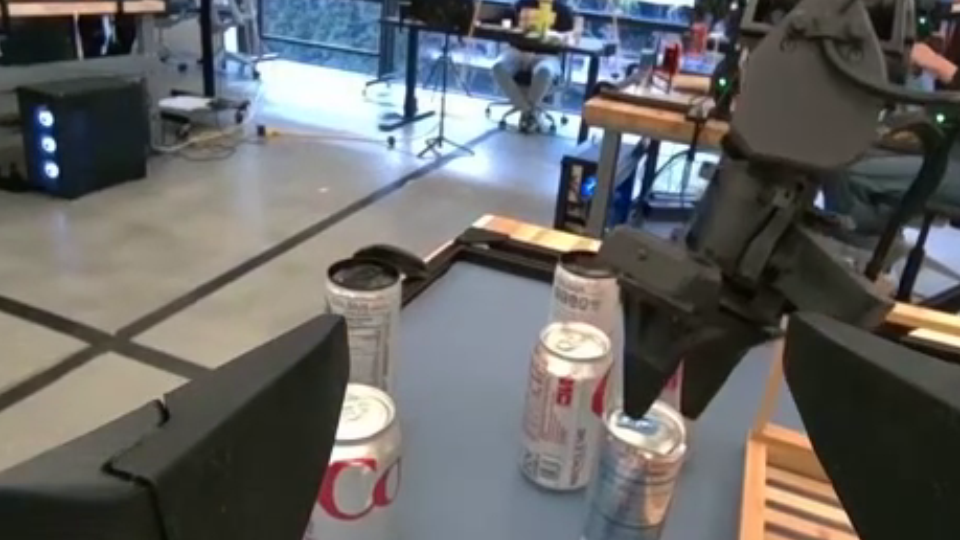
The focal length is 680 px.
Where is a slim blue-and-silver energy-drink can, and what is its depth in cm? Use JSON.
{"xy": [645, 448], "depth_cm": 39.2}
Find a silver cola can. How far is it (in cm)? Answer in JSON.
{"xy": [574, 352], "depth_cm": 49.7}
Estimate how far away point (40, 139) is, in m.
2.720
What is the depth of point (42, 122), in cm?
268.3
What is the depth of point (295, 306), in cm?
224.5
